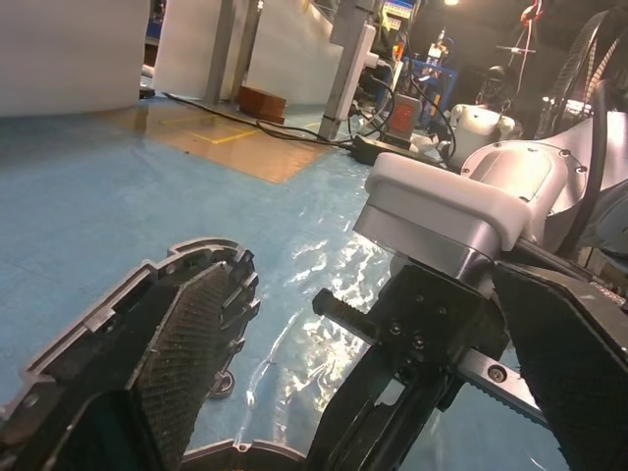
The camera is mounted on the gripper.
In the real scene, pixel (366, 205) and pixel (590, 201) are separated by 10.8 cm, point to point.
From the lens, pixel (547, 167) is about 17.5 cm away.
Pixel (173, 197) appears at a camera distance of 43.1 cm.
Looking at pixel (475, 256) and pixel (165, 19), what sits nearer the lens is pixel (475, 256).
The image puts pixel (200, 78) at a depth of 97.6 cm.
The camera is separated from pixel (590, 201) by 16.3 cm.
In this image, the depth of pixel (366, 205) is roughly 12.5 cm.
